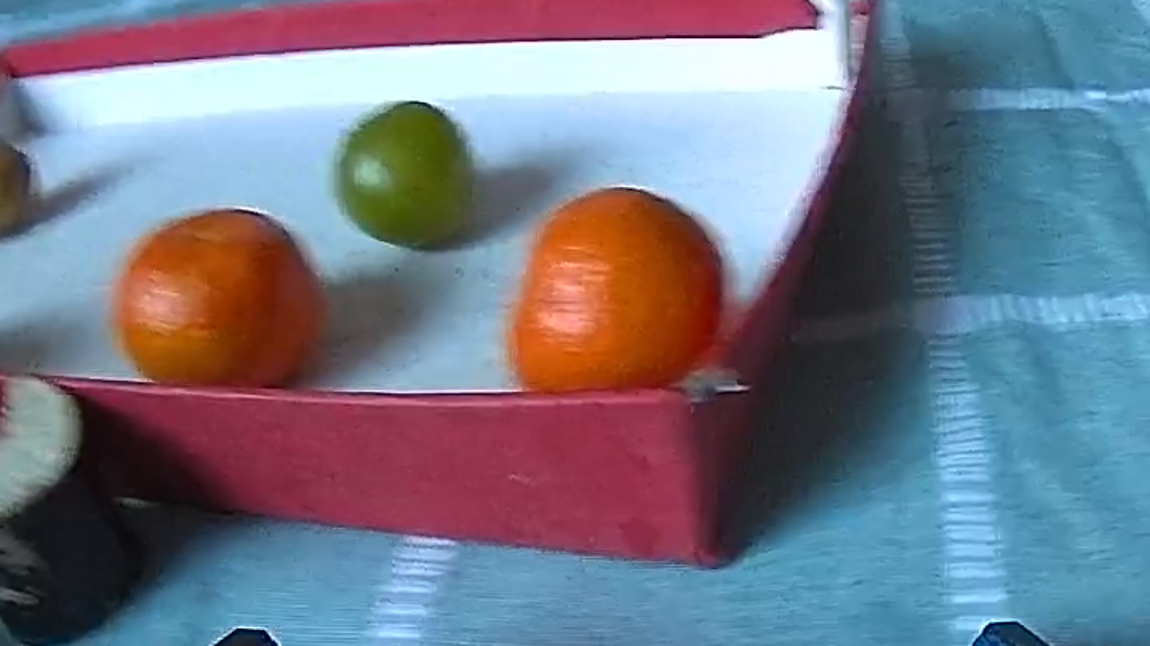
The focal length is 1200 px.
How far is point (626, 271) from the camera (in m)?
0.194
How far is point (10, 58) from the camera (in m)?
0.401
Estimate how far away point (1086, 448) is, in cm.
19.6
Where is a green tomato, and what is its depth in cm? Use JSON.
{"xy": [403, 163], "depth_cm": 27.2}
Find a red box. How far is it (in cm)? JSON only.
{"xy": [715, 77], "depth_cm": 33.3}
